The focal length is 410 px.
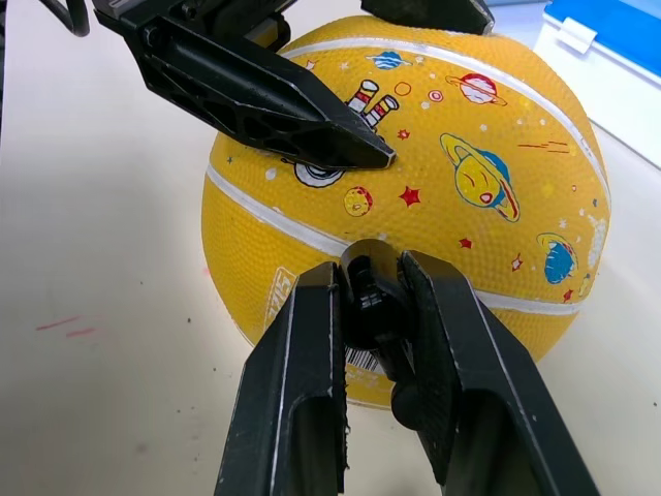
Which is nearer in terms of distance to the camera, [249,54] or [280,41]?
[249,54]

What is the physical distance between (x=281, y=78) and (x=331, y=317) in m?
0.067

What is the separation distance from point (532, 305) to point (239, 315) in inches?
3.99

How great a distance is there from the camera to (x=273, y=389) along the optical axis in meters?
0.060

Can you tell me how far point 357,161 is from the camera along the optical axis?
114mm

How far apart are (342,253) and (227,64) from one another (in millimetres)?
62

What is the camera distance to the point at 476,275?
117mm

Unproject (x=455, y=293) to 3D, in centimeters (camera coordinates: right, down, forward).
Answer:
(2.3, 0.9, 7.5)

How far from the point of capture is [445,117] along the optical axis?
0.394 feet

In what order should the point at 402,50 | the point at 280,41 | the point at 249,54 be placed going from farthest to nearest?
the point at 280,41, the point at 402,50, the point at 249,54

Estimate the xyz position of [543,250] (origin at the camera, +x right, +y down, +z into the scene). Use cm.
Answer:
(6.5, 0.2, 12.3)

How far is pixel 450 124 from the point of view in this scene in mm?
119

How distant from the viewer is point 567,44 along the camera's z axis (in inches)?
16.31

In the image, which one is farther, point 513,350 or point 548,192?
point 548,192

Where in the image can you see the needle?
(370,299)

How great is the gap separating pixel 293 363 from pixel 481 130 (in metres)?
0.093

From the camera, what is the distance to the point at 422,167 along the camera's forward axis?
0.116m

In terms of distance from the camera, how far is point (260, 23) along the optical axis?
14.7cm
